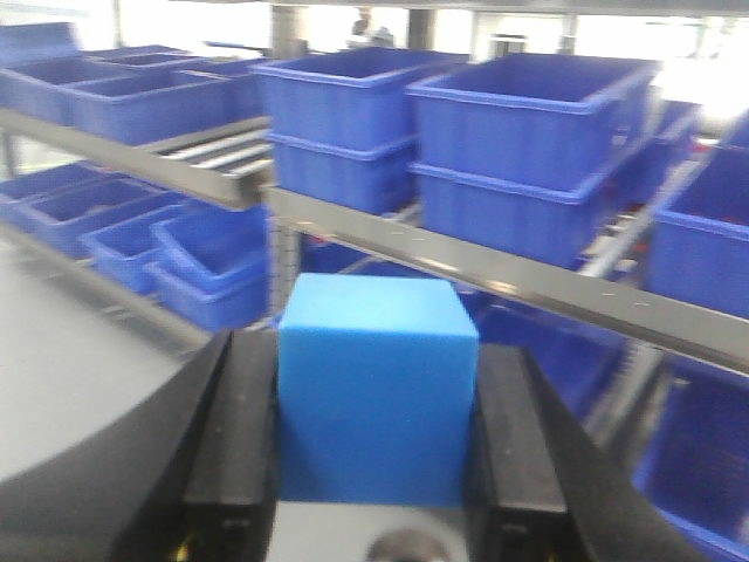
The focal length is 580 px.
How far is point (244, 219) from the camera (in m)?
2.17
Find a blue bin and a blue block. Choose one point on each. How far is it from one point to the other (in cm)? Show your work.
Blue bin: pixel (531, 120), depth: about 101.3 cm
Blue block: pixel (380, 350), depth: about 9.8 cm
Offset in the image plane: about 38.3 cm
Depth offset = 101.3 - 9.8 = 91.5 cm
Distance = sqrt(offset in the image plane^2 + depth offset^2) = sqrt(38.3^2 + 91.5^2) = 99.2 cm
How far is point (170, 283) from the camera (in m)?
1.89
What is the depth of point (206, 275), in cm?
177.0
